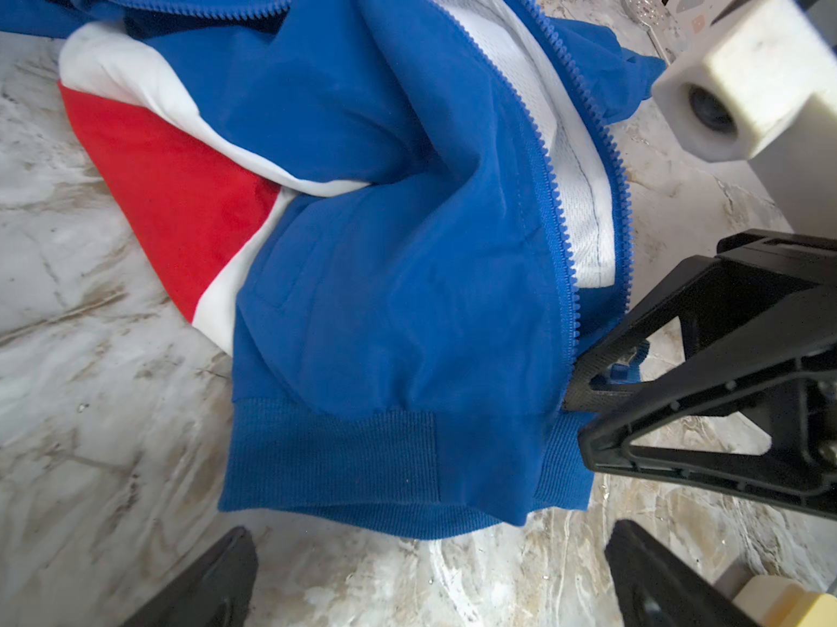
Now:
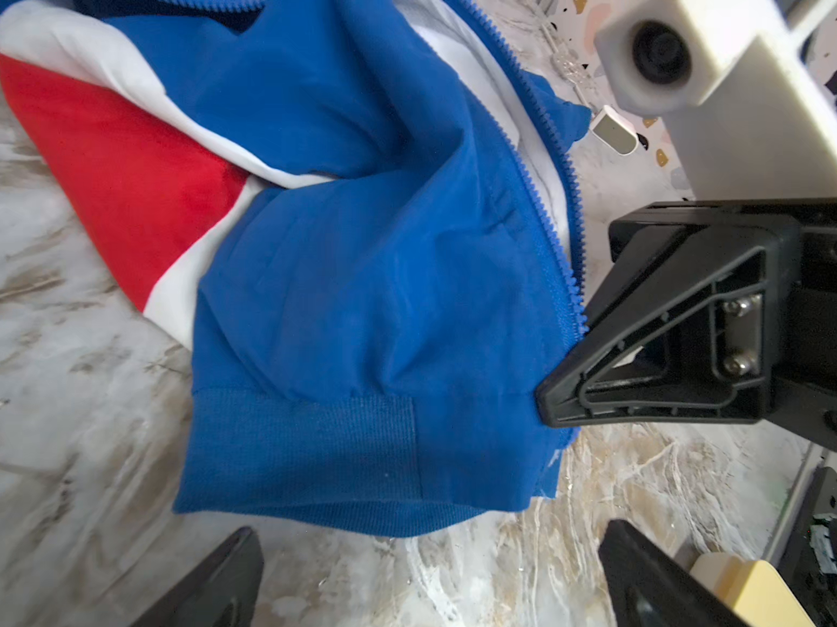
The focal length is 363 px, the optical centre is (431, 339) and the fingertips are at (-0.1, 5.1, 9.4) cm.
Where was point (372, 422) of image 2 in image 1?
[394, 434]
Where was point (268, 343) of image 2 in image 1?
[296, 359]
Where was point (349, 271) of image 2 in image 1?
[371, 289]
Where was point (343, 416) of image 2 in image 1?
[367, 428]
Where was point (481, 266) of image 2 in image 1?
[504, 286]
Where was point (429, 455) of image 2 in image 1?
[448, 464]
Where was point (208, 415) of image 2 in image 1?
[245, 422]
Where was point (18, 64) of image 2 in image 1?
[77, 94]
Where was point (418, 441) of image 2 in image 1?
[437, 452]
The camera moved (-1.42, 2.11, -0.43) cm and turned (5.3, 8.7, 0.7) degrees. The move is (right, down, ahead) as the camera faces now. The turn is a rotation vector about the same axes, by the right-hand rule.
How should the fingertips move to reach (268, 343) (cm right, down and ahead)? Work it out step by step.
Match in image 1: (296, 359)
Lens distortion: small
Without the rotation = (296, 359) rotated by (-5.3, -8.7, -0.7) degrees = (228, 398)
Disparity in y = 398 - 343 = 55 px
Pixels from centre = 398 - 339 = 59 px
Depth = (focal length * move down - pixels from centre * move ahead) / disparity = (363 * 2.11 - 59 * (-0.43)) / 55 = (765.93 - (-25.37)) / 55 = 791.3 / 55 = 14.4 cm
Right of the camera = (x - centre x) * depth / focal length = (268 - 431) * 14.4 / 363 = -6.5 cm
Down from the camera = (y - centre y) * depth / focal length = (343 - 339) * 14.4 / 363 = 0.2 cm
From the fingertips = (right, down, depth) - fingertips = (-6.5, 0.2, 14.4) - (-0.1, 5.1, 9.4) = (-6.4, -4.9, 5.0) cm
Is that point where the fingertips would close? no
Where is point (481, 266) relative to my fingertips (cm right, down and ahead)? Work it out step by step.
Match in image 1: (504, 286)
Lens distortion: small
Without the rotation = (504, 286) rotated by (-5.3, -8.7, -0.7) degrees = (447, 320)
Disparity in y = 320 - 266 = 54 px
Pixels from centre = 320 - 339 = -19 px
Depth = (focal length * move down - pixels from centre * move ahead) / disparity = (363 * 2.11 - (-19) * (-0.43)) / 54 = (765.93 - 8.17) / 54 = 757.76 / 54 = 14.0 cm
Right of the camera ~ 1.9 cm
Down from the camera ~ -2.6 cm
From the fingertips = (right, down, depth) - fingertips = (1.9, -2.6, 14.0) - (-0.1, 5.1, 9.4) = (2.0, -7.7, 4.6) cm
Is that point where the fingertips would close? no
